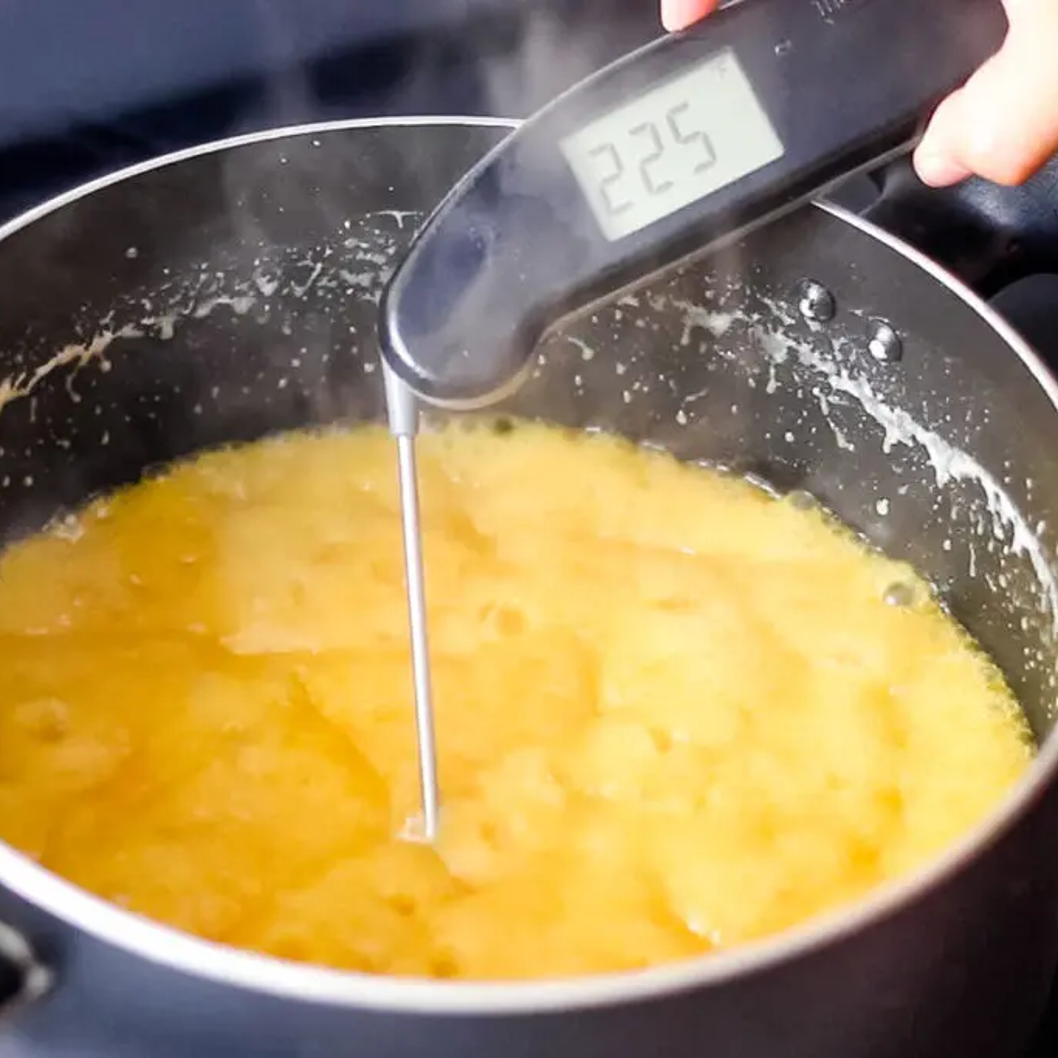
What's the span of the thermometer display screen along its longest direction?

3.6 centimetres end to end.

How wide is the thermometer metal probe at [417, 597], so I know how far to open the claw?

0.3 centimetres, roughly.

